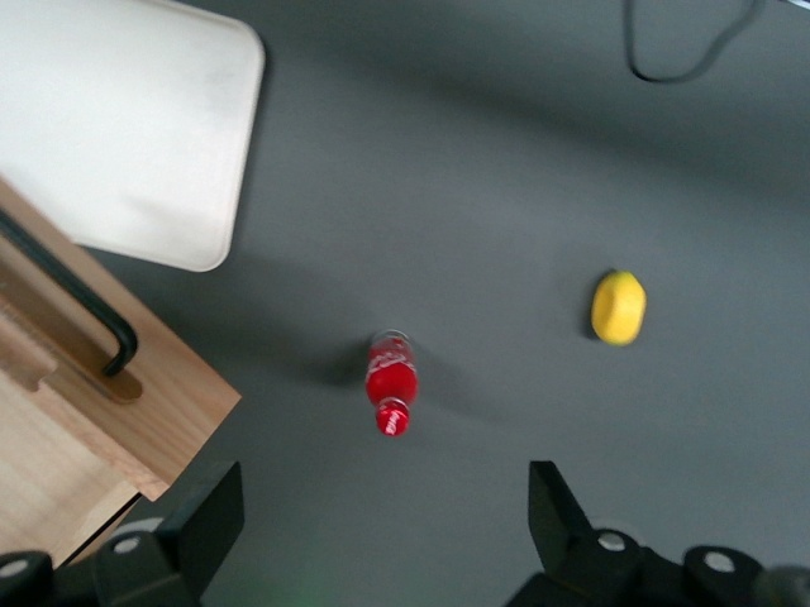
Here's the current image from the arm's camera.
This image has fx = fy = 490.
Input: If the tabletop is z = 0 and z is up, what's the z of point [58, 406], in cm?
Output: Point [58, 406] is 31.8 cm above the tabletop.
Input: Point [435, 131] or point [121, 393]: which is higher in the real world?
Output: The one that's higher is point [121, 393].
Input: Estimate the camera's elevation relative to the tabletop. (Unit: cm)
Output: The camera is 56.8 cm above the tabletop.
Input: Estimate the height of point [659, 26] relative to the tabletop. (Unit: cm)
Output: Point [659, 26] is 0.0 cm above the tabletop.
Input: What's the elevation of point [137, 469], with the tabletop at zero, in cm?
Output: Measured up from the tabletop, point [137, 469] is at 31.1 cm.
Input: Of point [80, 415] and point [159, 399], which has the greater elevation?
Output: The one that's higher is point [80, 415].
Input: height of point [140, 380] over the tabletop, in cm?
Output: Point [140, 380] is 26.3 cm above the tabletop.
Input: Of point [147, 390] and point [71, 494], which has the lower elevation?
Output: Of point [147, 390] and point [71, 494], point [71, 494] is lower.
